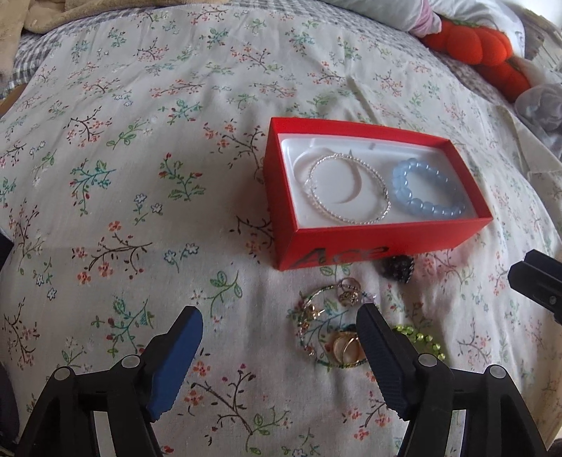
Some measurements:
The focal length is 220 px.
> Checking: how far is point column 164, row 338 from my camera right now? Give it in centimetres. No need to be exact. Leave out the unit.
8
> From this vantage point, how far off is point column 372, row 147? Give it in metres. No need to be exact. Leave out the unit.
0.20
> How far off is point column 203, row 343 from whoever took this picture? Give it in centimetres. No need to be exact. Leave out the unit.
15
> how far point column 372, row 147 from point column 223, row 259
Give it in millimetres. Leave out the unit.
148
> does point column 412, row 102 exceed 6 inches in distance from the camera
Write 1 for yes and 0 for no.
1
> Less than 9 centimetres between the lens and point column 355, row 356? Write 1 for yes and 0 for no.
0
